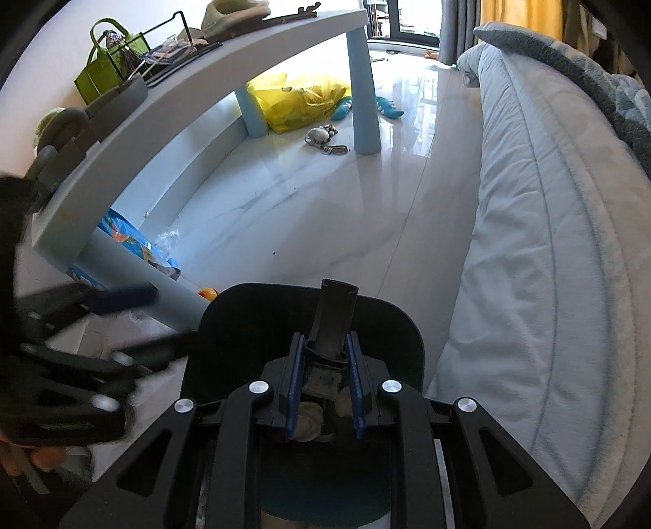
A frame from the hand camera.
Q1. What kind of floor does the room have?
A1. A shiny white tiled floor.

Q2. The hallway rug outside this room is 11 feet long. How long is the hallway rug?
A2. The hallway rug is 11 feet long.

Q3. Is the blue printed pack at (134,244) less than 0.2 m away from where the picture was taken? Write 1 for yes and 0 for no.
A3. 0

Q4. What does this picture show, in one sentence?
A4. A black gripper reaches over a dark bin between a pale table and a light grey sofa in a bright room.

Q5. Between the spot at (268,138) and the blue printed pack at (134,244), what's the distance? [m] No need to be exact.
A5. 0.62 m

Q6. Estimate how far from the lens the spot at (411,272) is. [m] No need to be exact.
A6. 0.52 m

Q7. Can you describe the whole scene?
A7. The view looks past black gripper jaws above a dark open container, with a second black gripper and some fingers at the left. A light-coloured table with a green bag and a wire rack on it stands on the left, and a padded pale grey couch fills the right side. Behind them, a yellow plastic bag and a few small items lie on a glossy floor near a window with curtains.

